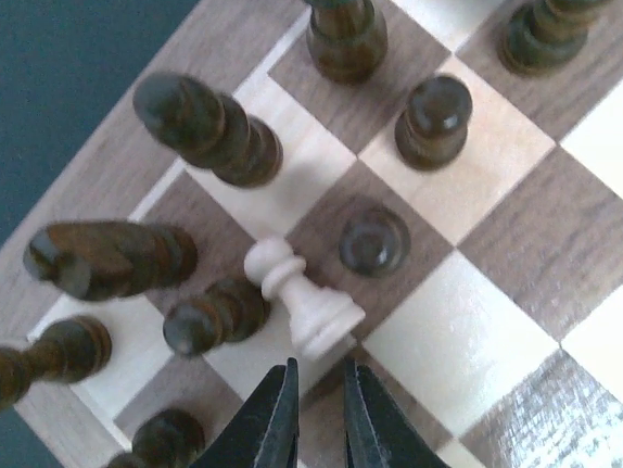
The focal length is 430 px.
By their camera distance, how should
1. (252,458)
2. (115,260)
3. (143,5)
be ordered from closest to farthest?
(252,458), (115,260), (143,5)

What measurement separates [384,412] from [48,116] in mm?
140

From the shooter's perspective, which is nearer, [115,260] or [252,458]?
[252,458]

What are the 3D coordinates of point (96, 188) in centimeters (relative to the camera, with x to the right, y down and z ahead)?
(-5.6, -1.2, 11.1)

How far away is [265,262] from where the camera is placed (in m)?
0.093

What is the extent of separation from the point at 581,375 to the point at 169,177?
0.341 ft

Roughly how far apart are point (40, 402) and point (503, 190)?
12.9 centimetres

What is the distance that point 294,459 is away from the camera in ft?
0.286

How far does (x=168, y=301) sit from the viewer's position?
4.20 inches

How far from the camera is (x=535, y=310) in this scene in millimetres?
90

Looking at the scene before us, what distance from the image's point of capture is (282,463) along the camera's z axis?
0.071 meters

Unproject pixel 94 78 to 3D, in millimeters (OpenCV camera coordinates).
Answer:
(-69, -50, 137)

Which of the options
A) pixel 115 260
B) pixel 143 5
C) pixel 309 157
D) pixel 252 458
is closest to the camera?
pixel 252 458

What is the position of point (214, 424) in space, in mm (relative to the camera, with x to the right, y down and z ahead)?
(-24, 47, 105)

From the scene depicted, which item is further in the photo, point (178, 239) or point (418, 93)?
point (178, 239)

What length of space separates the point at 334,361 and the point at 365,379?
0.062 feet

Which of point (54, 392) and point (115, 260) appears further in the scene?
point (54, 392)

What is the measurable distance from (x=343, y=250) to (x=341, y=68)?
42 millimetres

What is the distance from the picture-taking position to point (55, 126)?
0.140 meters

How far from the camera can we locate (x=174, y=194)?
106 mm

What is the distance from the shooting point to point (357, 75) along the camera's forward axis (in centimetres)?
9.4

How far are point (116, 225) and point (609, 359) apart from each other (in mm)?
106

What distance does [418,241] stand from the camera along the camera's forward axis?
9.5 cm
